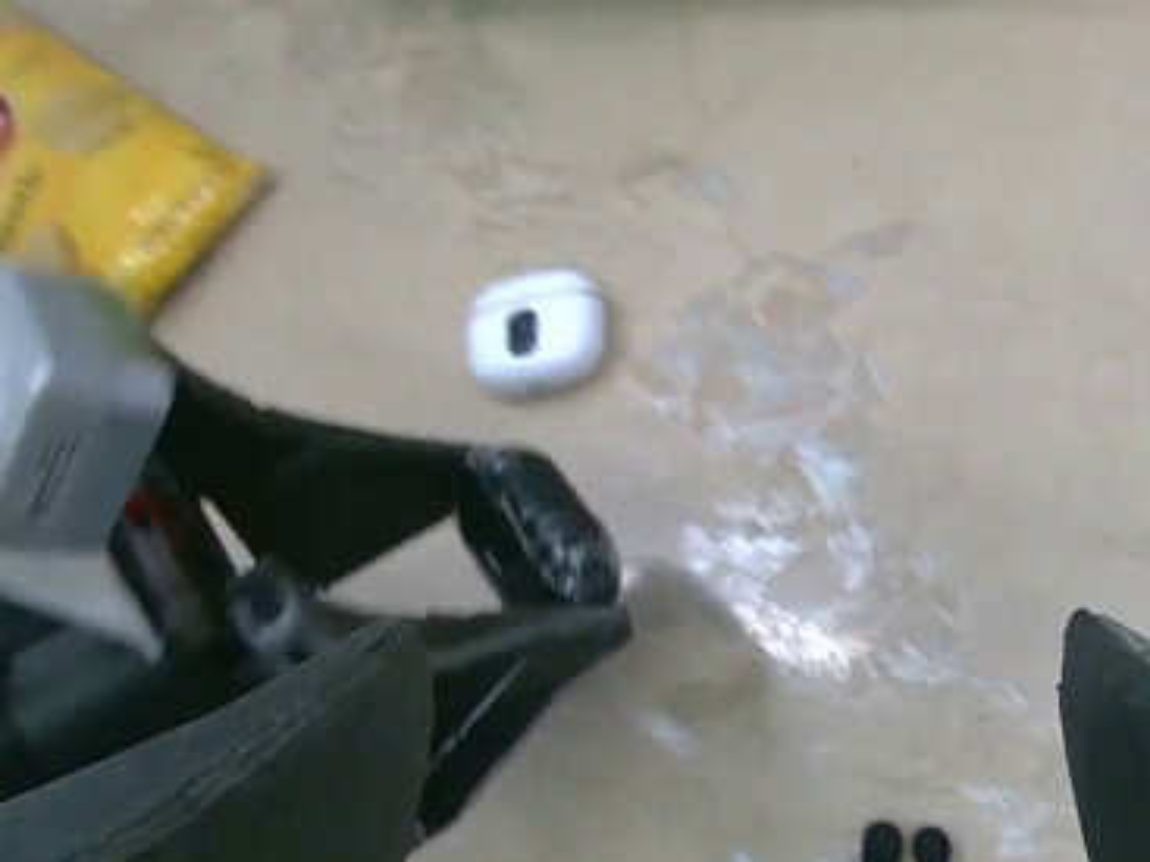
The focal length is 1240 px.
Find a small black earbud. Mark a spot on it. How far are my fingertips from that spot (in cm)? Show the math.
Where the fingertips would meet: pixel (740, 644), depth ≈ 14.9 cm
Small black earbud: pixel (885, 844), depth ≈ 36.8 cm
Forward = object depth - fingertip depth = 36.8 - 14.9 = 21.9 cm
Right of the fingertips ≈ 4.1 cm
Down from the fingertips ≈ 8.6 cm
Distance = √(forward² + right² + down²) = √(21.9² + 4.1² + 8.6²) = 23.9 cm
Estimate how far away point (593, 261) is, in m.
0.48
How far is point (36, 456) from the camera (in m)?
0.21
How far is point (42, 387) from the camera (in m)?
0.20
